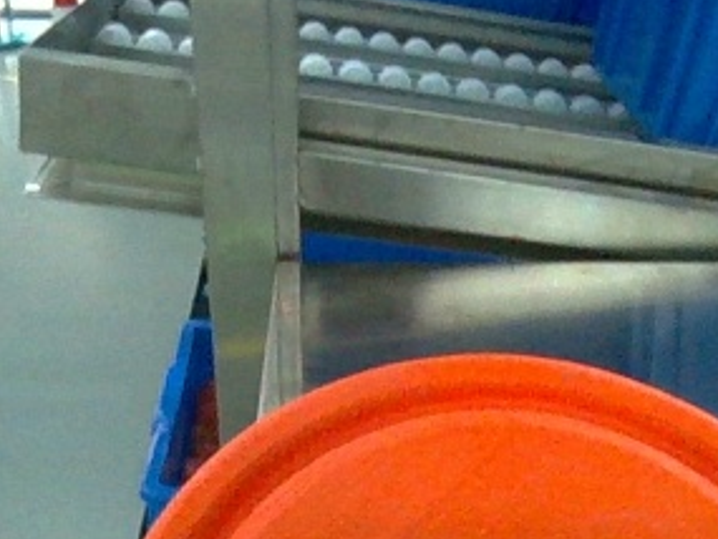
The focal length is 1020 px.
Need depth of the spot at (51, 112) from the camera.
Approx. 0.712 metres.

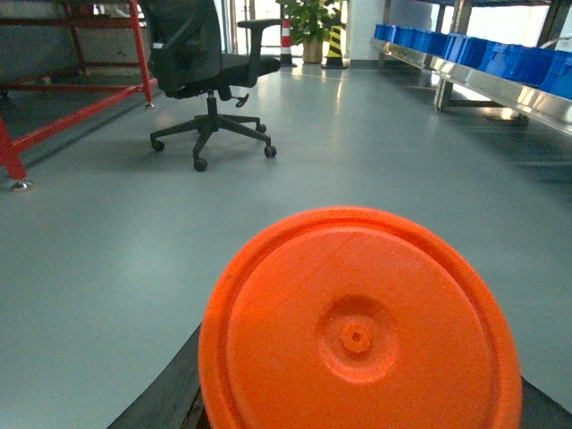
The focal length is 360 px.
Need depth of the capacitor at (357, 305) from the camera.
Approx. 0.064 metres.

